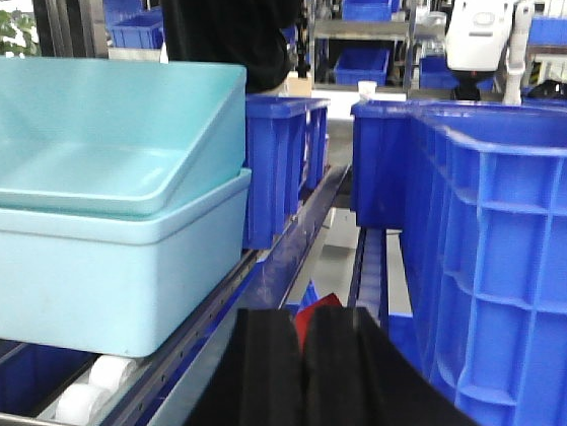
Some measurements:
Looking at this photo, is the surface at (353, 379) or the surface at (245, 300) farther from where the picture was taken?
the surface at (245, 300)
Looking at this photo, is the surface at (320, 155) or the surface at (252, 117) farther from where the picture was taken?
the surface at (320, 155)
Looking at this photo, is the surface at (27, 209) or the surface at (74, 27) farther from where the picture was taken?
the surface at (74, 27)
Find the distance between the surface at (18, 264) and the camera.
35.0 centimeters
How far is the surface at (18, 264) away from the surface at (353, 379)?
32.3 centimeters
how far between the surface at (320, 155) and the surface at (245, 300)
52.0 centimeters
